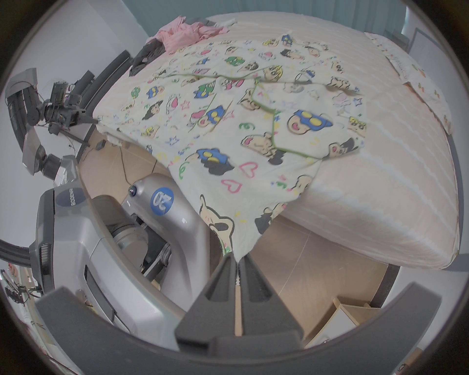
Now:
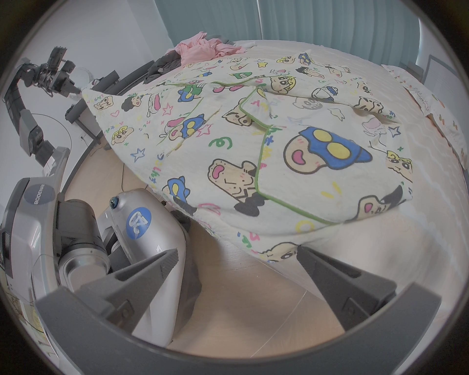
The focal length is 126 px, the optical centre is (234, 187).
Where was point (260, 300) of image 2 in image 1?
[278, 252]
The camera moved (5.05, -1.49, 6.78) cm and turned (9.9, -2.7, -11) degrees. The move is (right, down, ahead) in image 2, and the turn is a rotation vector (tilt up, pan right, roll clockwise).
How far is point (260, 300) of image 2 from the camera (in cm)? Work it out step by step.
Same point in image 1: (278, 252)
Lens distortion: too large to triangulate
Depth ~ 35.8 cm
